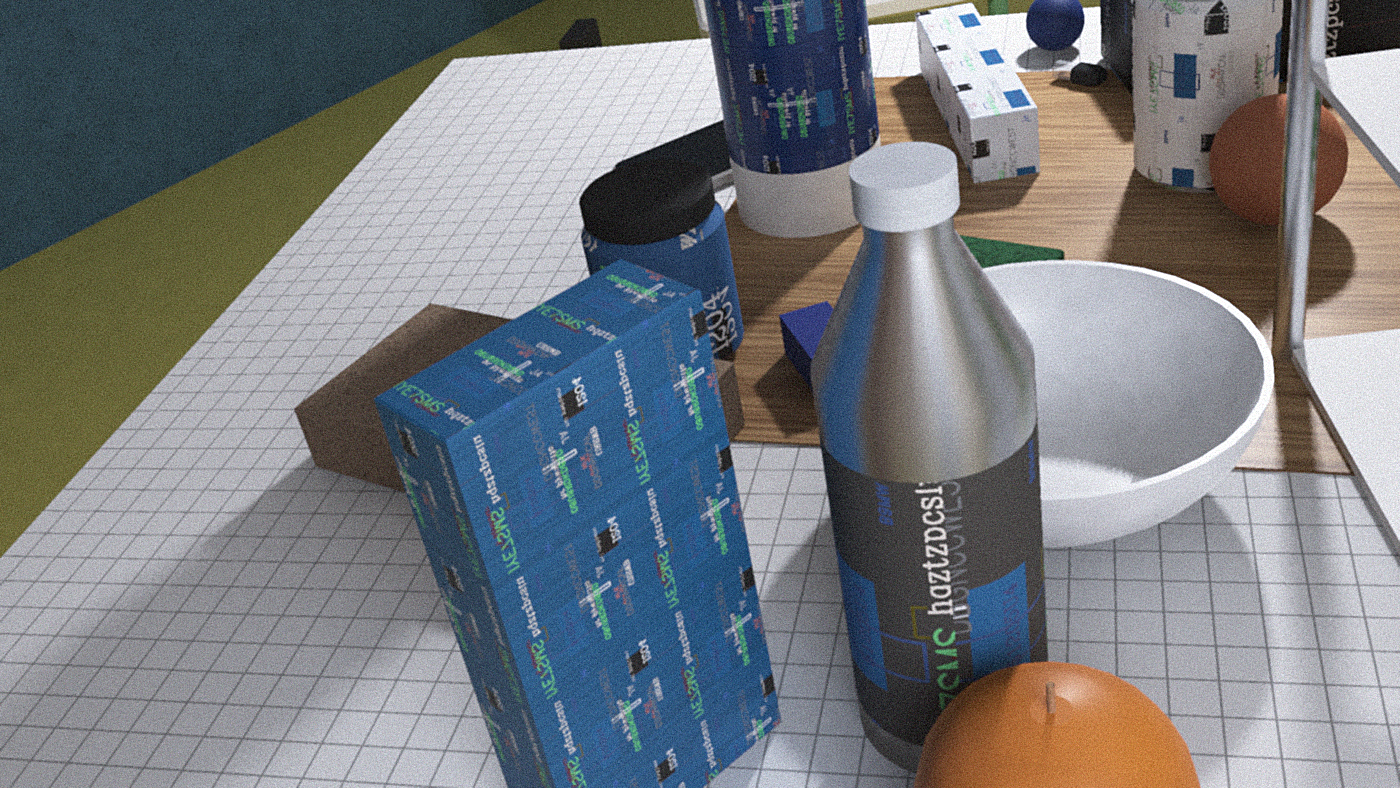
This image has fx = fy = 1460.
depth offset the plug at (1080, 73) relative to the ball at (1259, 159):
21.7 cm
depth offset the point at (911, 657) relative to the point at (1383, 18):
-41.4 cm
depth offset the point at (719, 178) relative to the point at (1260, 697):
40.2 cm
